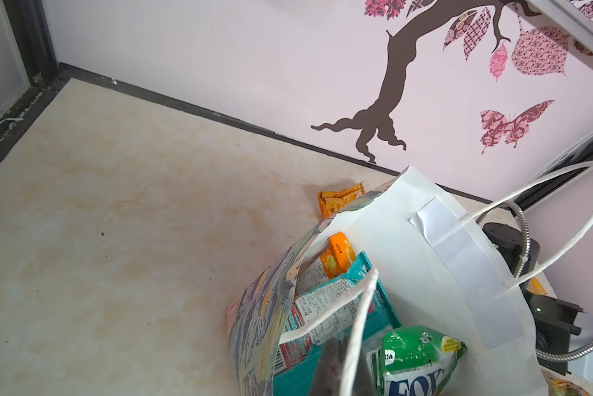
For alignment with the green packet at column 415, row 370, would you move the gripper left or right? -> right
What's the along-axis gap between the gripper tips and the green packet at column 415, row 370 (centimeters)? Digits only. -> 7.3
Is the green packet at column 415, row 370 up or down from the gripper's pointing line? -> down
